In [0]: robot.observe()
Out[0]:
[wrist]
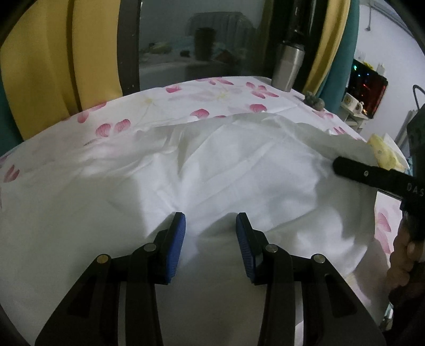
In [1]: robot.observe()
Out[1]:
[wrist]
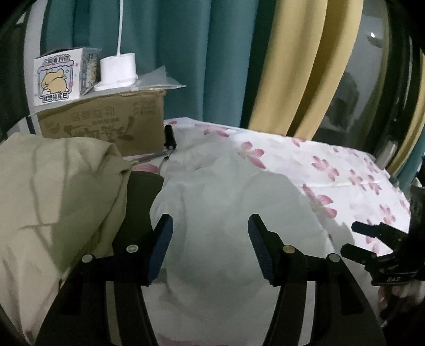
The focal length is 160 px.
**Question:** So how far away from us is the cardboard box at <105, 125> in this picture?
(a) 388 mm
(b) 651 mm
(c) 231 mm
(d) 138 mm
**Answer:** c

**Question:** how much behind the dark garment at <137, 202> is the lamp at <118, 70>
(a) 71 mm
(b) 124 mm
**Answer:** b

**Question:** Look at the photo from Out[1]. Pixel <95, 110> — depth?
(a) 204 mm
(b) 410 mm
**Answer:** a

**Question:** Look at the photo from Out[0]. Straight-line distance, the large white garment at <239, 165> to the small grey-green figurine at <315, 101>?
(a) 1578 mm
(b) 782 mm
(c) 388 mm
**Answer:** c

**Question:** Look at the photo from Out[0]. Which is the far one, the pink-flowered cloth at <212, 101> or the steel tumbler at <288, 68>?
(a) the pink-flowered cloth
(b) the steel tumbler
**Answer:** b

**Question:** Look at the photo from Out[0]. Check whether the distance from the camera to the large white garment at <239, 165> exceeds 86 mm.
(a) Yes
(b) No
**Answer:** a

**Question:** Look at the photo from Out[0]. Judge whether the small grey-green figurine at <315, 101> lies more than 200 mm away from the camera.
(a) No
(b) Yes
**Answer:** b

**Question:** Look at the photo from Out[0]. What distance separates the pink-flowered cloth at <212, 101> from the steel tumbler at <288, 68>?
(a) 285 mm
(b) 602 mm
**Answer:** a

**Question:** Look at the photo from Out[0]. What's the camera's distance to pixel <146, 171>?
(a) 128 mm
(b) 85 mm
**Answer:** a

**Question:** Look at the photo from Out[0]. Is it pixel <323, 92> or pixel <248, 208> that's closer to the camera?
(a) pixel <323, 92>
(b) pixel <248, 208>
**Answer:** b

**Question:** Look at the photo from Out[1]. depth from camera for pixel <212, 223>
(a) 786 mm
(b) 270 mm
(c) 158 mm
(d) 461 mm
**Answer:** c

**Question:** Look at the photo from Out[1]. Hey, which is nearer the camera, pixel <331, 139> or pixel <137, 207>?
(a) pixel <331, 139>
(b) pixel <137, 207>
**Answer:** b

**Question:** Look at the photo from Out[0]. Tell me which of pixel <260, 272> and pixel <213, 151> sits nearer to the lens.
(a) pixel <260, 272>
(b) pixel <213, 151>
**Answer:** a

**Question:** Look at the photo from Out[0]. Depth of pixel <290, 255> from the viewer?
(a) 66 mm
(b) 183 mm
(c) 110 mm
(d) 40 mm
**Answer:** a

